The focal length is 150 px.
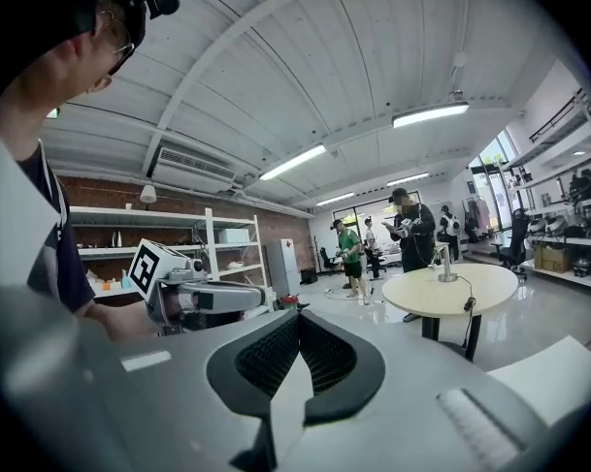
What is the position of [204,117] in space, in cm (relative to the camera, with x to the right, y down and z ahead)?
(-111.7, -143.7, 133.9)

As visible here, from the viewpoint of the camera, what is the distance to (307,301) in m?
3.126

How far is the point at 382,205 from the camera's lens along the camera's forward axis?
4752mm

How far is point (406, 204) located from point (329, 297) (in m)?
2.537

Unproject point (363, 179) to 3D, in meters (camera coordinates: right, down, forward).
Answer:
(1.754, -1.470, 3.456)

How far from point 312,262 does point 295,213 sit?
221.2 cm

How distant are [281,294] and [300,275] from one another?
5.246ft

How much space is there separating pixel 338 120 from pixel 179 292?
2.460 metres

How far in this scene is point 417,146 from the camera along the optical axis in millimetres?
2251

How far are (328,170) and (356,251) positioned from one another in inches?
76.02

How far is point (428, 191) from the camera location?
3729mm

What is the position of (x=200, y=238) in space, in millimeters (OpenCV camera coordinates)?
(-1761, 50, 2458)

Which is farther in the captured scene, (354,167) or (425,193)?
(425,193)

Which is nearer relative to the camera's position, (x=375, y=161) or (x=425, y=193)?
(x=375, y=161)

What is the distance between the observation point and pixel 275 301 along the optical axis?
2.264 metres

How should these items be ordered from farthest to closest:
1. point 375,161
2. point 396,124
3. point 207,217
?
1. point 375,161
2. point 207,217
3. point 396,124

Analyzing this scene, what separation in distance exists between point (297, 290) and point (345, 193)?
3.136 meters

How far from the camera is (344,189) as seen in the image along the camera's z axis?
171.35 inches

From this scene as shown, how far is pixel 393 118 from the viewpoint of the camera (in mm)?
1319

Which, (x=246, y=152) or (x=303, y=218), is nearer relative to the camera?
(x=246, y=152)

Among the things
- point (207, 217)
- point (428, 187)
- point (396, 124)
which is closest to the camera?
point (396, 124)

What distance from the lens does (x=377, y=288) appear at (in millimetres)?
2966

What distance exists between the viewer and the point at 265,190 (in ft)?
12.133
